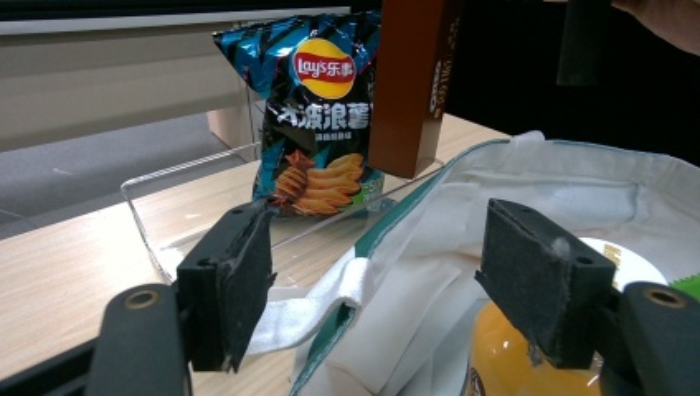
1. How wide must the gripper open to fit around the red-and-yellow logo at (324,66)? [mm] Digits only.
55
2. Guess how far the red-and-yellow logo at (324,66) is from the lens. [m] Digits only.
0.310
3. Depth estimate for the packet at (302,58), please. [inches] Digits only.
11.9
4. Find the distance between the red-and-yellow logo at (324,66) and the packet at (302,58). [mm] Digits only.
20
